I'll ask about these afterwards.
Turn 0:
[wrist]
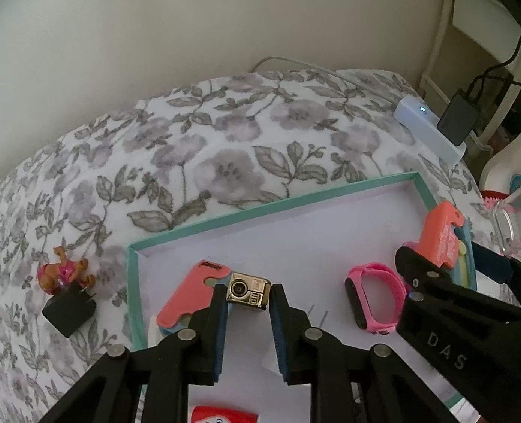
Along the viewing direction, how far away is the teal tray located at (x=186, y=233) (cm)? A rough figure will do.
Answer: Roughly 19 cm
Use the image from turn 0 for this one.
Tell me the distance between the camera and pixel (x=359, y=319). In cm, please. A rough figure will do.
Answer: Roughly 15 cm
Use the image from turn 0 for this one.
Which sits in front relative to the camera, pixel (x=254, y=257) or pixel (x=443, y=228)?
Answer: Pixel (x=443, y=228)
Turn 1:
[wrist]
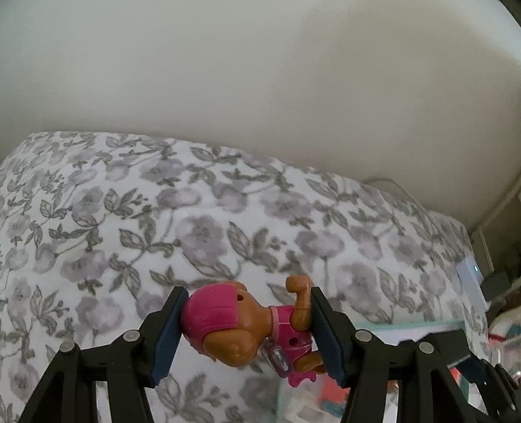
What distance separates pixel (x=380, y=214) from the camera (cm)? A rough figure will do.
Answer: Roughly 36 cm
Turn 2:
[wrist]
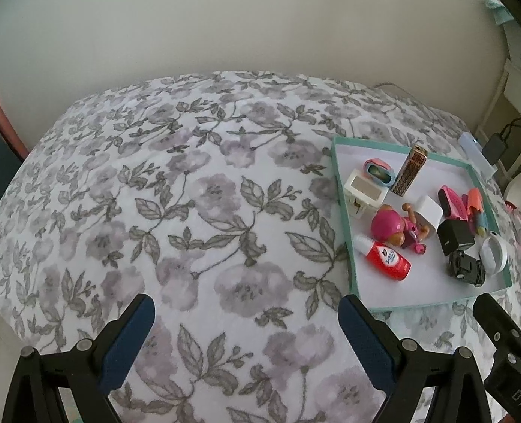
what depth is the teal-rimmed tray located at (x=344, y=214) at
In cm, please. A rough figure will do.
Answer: Roughly 25 cm
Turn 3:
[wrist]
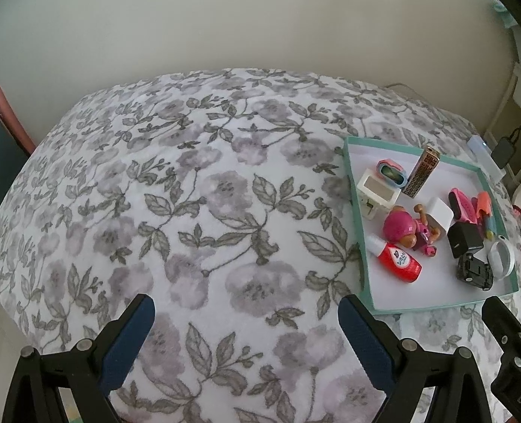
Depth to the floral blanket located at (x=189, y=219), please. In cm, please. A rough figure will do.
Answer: Roughly 27 cm
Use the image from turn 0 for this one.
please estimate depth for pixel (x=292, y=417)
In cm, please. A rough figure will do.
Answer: Roughly 13 cm
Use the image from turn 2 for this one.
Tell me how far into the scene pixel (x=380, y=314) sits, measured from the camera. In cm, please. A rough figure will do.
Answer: Roughly 20 cm
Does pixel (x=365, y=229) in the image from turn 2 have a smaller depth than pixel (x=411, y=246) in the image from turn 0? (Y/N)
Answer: N
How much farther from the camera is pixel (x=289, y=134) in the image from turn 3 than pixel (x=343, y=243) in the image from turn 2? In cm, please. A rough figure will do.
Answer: 9 cm
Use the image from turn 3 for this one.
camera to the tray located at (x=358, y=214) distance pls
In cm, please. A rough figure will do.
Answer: Roughly 24 cm
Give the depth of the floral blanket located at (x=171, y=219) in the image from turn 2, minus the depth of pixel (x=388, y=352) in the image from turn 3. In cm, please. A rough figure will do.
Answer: 21 cm
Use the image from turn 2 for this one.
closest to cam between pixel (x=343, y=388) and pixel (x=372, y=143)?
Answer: Pixel (x=343, y=388)
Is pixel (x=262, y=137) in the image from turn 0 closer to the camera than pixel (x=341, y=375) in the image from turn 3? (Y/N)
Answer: N
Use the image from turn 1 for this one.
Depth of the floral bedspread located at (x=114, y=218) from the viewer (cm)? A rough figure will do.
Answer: Roughly 28 cm
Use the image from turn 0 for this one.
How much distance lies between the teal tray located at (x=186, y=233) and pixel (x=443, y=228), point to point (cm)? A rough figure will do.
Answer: Roughly 20 cm
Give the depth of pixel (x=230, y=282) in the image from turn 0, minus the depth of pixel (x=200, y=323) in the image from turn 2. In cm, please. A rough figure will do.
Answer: -10 cm
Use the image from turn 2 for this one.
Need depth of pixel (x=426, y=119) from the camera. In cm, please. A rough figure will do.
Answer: Roughly 39 cm
